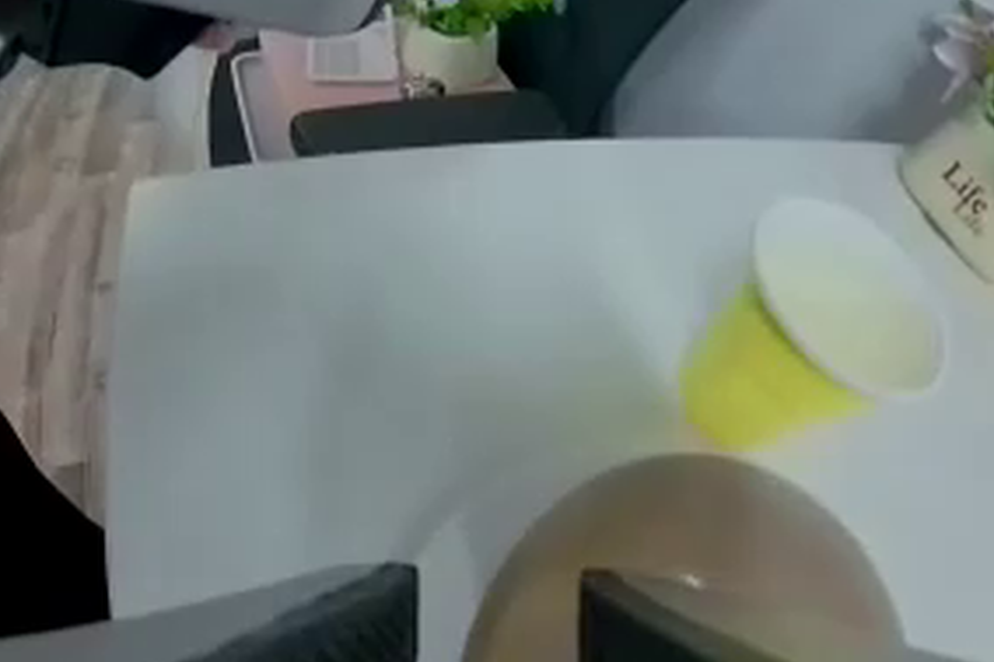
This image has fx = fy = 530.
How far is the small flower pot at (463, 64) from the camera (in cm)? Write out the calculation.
True size ≈ 12.6 cm
Edges: (402, 51), (495, 67)
Apparent size = √((495 − 402)² + (67 − 51)²) = 94 px
Depth = focal length × true size / apparent size = 530 × 12.6 / 94 = 71.0 cm
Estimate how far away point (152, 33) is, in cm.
14.3
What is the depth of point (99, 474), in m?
0.780
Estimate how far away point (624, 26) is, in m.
0.548
